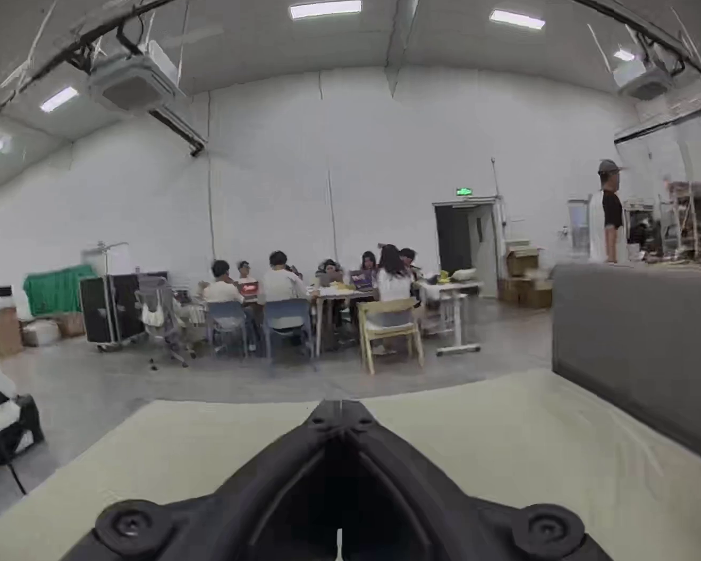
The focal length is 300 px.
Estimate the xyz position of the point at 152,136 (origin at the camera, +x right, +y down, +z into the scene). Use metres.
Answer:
(-4.729, -3.443, 5.693)

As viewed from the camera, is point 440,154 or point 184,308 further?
point 440,154

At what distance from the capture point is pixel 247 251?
19.491 feet

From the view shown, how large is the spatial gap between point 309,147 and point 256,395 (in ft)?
16.66

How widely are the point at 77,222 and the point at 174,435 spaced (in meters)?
8.34

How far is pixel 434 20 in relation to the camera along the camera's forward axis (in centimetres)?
415.9

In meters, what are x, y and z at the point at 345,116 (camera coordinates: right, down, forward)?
(-0.097, -3.494, 5.835)

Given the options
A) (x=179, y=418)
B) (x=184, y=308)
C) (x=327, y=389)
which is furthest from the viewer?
(x=184, y=308)

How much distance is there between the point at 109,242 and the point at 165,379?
5.24 m

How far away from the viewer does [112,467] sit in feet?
2.23

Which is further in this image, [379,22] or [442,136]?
[442,136]

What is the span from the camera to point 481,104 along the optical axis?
19.270ft

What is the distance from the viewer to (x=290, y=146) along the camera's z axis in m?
5.84

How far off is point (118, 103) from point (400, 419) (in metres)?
4.18

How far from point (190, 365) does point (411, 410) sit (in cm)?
327.2

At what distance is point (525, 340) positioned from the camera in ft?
10.48

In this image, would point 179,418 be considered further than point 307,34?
No

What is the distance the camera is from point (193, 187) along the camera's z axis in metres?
5.82

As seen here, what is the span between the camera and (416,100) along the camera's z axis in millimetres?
5844

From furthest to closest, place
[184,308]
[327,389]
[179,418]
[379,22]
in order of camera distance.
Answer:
[379,22]
[184,308]
[327,389]
[179,418]

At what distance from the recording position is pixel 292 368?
10.500 feet

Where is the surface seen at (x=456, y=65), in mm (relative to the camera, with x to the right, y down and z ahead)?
(2559, -5069, 5699)

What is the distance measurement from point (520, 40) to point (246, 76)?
6.13 m
